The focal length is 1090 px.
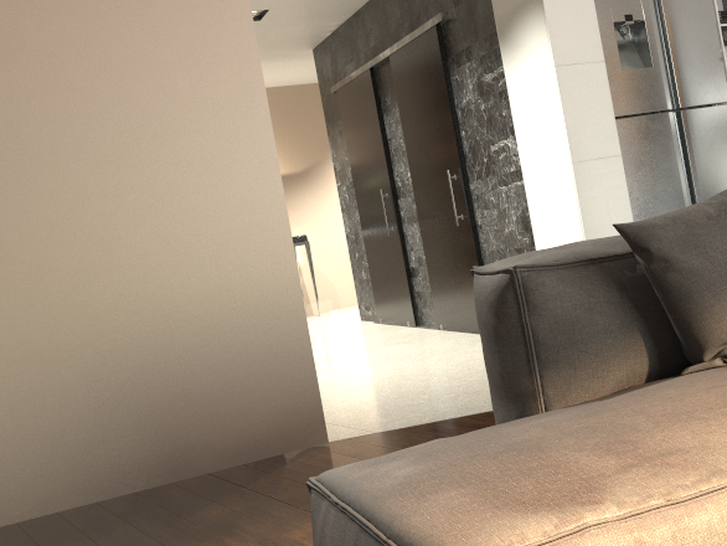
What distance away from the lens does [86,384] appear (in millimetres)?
4230

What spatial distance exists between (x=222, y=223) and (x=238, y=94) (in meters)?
0.51

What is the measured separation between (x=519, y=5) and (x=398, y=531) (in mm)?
4667

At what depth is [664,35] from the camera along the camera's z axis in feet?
19.2

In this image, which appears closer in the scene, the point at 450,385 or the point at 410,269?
the point at 450,385

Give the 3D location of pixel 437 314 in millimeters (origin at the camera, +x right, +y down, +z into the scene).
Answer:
(532, 298, 7886)

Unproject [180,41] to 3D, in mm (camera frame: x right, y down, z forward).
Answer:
(-694, -893, 4323)

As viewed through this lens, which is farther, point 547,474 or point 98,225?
point 98,225

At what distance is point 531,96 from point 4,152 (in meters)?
2.79

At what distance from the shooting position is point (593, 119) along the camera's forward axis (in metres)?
5.60

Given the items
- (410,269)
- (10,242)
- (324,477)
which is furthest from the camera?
(410,269)

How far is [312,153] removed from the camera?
12159 millimetres

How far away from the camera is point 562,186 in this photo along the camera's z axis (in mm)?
5676

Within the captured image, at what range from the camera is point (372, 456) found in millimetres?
4013

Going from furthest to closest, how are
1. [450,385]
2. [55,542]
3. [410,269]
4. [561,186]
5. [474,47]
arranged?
[410,269]
[474,47]
[561,186]
[450,385]
[55,542]

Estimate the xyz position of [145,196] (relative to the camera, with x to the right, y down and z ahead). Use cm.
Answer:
(-80, -29, 429)

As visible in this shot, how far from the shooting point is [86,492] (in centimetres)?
423

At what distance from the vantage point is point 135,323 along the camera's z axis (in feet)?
14.0

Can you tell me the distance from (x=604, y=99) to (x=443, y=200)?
6.22 ft

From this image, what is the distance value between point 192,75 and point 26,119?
2.00ft

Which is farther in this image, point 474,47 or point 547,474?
point 474,47

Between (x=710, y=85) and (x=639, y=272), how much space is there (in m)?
4.13

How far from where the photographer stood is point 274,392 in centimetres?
440
